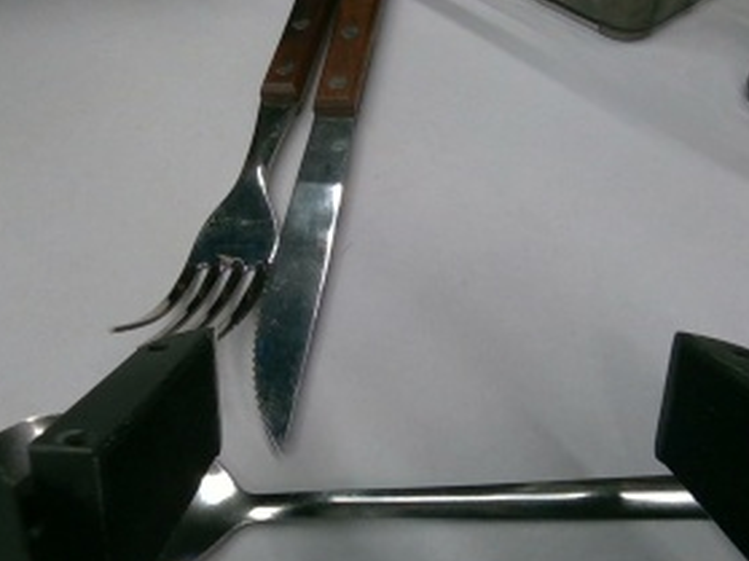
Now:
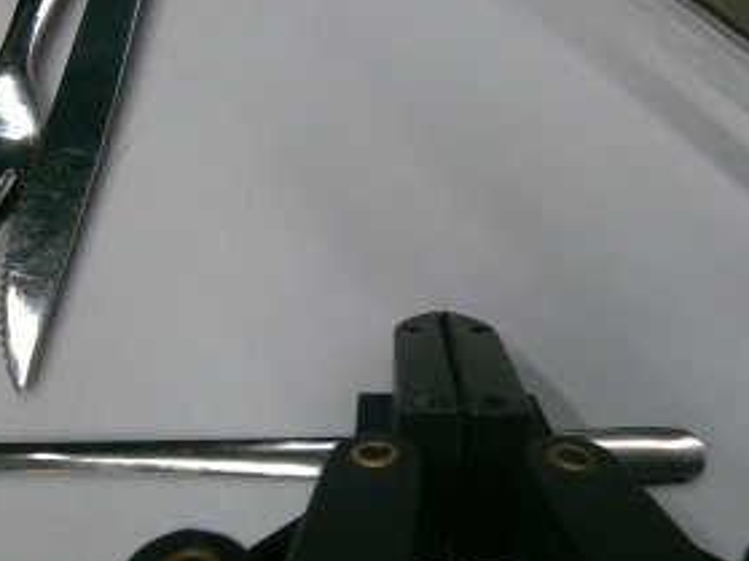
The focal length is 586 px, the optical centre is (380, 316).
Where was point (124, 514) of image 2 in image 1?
out of view
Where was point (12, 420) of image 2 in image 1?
[268, 475]
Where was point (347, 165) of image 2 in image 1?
[544, 259]
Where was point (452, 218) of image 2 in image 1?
[648, 300]
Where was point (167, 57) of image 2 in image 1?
[373, 179]
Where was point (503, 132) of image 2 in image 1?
[677, 231]
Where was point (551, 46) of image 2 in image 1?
[702, 165]
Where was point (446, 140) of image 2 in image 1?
[628, 238]
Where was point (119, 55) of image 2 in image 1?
[339, 176]
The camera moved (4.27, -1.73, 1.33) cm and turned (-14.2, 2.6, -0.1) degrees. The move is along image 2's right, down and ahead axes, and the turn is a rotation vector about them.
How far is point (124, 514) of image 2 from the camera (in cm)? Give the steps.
Same point in image 1: out of view, so can't triangulate
Depth by eye ~ 10.6 cm
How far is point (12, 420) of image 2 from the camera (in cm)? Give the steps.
Same point in image 1: (268, 475)
Lens distortion: small
Corrected for the turn = (268, 475) rotated by (14.2, -2.6, 0.1) degrees = (244, 327)
Shift in x = 244 - 12 = 232 px
Pixels from centre = 244 - 380 = -136 px
Depth = (focal length * move right - pixels from centre * move ahead) / shift = (586 * 4.27 - (-136) * 1.33) / 232 = (2502.22 - (-180.88)) / 232 = 2683.1 / 232 = 11.6 cm
